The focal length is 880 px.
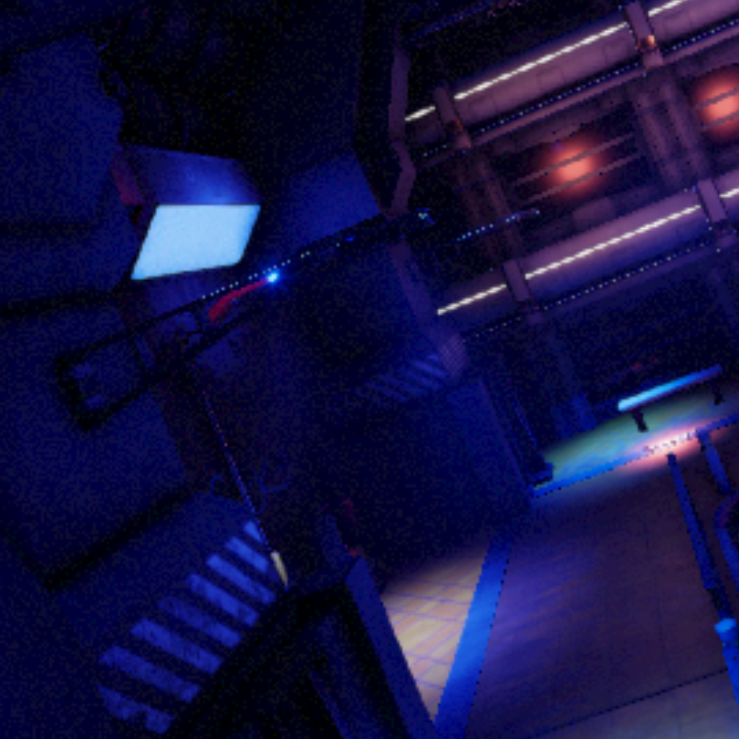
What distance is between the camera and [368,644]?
890 centimetres

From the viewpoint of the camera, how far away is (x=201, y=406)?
51.5 feet

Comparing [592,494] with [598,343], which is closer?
[592,494]

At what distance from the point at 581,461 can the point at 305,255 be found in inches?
556

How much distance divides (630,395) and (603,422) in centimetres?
99

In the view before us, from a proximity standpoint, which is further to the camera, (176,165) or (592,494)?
(592,494)

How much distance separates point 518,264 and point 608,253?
221 centimetres

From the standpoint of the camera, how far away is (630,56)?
1966cm

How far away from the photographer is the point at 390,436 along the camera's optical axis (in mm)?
18529

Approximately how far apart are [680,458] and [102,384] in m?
12.1

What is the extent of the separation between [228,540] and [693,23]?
16834 mm

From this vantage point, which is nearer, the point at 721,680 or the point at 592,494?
the point at 721,680

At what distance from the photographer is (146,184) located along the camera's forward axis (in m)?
14.1

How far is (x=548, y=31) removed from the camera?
67.9 ft

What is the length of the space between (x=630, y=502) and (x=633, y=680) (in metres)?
5.84

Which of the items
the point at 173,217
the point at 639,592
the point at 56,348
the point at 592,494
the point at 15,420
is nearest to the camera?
the point at 15,420

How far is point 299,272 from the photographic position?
6.88 m

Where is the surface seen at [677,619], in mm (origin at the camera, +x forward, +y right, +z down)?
(10990, 3913, 3092)

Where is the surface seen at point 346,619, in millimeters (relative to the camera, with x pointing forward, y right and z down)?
(8914, -133, 2324)

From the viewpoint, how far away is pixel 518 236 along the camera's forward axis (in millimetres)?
21635

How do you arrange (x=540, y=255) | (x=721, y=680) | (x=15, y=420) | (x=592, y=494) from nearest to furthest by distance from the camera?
1. (x=15, y=420)
2. (x=721, y=680)
3. (x=592, y=494)
4. (x=540, y=255)

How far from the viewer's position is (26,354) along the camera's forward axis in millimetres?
7253

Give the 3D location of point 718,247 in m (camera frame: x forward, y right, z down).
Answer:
(19.79, 8.42, -2.92)
